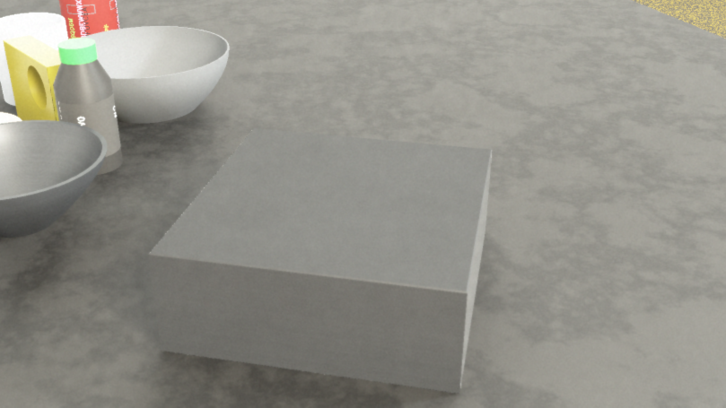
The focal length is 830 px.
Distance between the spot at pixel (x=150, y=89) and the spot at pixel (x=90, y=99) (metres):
0.091 m
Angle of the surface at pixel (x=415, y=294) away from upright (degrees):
0 deg
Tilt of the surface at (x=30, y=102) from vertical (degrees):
1 deg
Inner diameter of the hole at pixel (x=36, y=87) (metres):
0.041 m
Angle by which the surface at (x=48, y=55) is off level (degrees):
0 deg
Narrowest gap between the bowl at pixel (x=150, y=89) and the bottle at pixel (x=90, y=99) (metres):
0.034 m
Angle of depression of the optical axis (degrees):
28 deg
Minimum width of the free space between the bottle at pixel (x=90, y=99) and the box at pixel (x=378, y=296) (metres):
0.150 m
